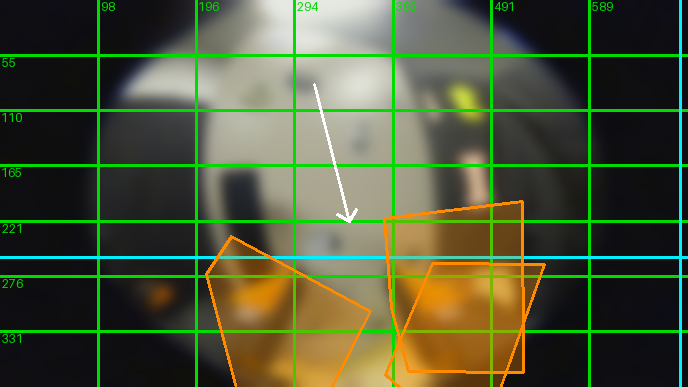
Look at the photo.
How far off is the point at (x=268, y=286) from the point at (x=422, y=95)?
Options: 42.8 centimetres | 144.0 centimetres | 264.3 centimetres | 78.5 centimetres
42.8 centimetres

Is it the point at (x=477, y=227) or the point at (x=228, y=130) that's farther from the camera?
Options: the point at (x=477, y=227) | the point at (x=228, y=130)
the point at (x=477, y=227)

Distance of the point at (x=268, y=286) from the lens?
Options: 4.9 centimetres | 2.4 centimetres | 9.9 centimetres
9.9 centimetres

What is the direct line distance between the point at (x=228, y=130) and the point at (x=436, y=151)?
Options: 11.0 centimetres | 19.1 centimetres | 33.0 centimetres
33.0 centimetres

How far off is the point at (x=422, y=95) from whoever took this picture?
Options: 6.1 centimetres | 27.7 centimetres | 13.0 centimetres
27.7 centimetres

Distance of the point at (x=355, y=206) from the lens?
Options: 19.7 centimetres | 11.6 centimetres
19.7 centimetres

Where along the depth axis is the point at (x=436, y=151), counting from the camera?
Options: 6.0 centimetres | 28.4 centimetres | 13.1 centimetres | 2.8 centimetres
28.4 centimetres

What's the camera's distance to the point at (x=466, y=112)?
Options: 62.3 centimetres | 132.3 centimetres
62.3 centimetres

